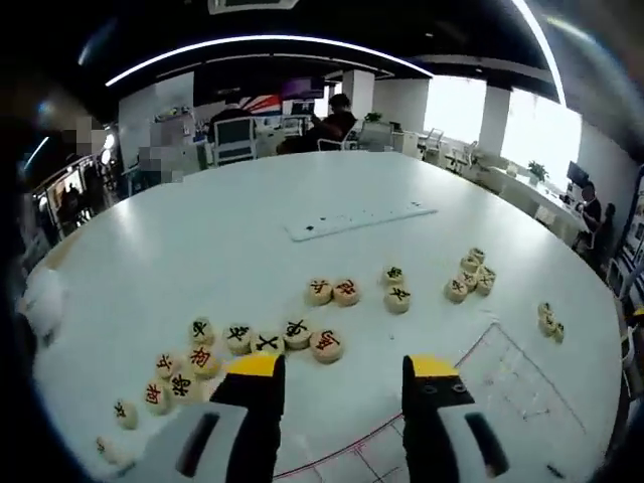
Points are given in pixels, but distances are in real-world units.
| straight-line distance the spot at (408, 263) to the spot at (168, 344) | 27.9 centimeters |
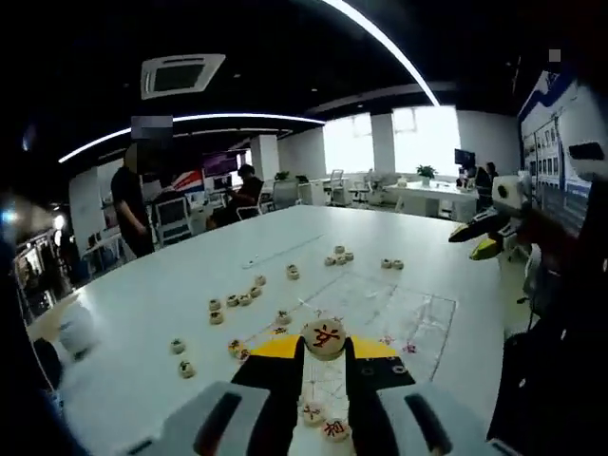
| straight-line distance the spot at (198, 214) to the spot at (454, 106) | 529.2 centimeters |
